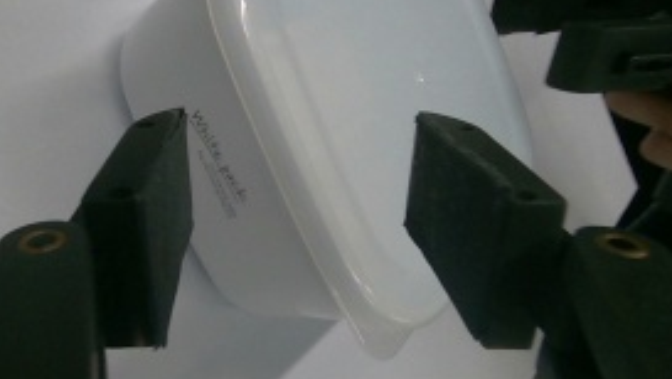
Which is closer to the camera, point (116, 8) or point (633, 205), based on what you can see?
point (116, 8)

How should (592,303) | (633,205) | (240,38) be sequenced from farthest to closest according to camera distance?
(633,205) > (240,38) > (592,303)

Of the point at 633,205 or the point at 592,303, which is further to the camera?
the point at 633,205

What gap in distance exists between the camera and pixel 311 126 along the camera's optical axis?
12.0 centimetres

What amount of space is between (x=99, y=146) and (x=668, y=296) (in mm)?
135

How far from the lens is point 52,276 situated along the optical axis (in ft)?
0.19

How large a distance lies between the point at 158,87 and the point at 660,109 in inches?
8.11

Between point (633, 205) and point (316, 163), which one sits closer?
point (316, 163)

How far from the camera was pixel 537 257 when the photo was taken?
0.272 ft

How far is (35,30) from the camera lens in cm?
13.8

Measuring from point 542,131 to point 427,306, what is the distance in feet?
1.00

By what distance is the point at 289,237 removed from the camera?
0.13 m

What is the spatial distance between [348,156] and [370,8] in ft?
0.15

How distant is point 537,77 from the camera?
42.0cm

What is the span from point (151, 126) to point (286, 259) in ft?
0.18

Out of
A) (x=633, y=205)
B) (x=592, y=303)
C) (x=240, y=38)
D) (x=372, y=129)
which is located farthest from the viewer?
(x=633, y=205)

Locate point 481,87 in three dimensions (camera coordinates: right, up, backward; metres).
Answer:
(0.049, 0.035, -0.188)

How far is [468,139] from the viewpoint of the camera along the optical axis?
0.10 meters

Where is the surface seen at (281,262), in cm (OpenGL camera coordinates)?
(-1.4, -1.8, -13.7)

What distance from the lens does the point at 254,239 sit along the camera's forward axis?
0.14 m

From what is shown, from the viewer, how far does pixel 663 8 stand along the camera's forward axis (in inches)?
9.63

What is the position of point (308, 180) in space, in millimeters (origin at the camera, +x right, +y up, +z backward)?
(-6, 2, -119)

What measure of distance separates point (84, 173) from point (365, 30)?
86 millimetres
